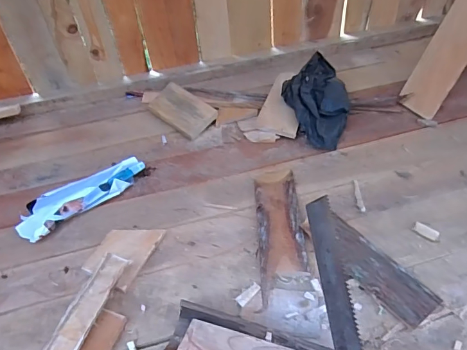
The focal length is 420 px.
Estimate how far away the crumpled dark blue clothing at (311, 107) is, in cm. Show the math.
Edge pixels: (290, 78), (336, 149)
Real span ~ 19.7 cm
Apparent span = sqrt((336 - 290)**2 + (149 - 78)**2) = 85 px
Depth = focal length * real span / apparent span = 420 * 19.7 / 85 = 97.3 cm
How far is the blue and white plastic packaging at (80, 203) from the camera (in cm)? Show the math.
Edge pixels: (16, 232), (140, 160)
Real span ~ 28.5 cm
Apparent span = sqrt((140 - 16)**2 + (232 - 160)**2) = 143 px
Depth = focal length * real span / apparent span = 420 * 28.5 / 143 = 83.7 cm
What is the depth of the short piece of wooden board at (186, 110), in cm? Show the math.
Edge pixels: (158, 92), (208, 127)
Real span ~ 14.3 cm
Apparent span = sqrt((208 - 158)**2 + (127 - 92)**2) = 61 px
Depth = focal length * real span / apparent span = 420 * 14.3 / 61 = 98.5 cm
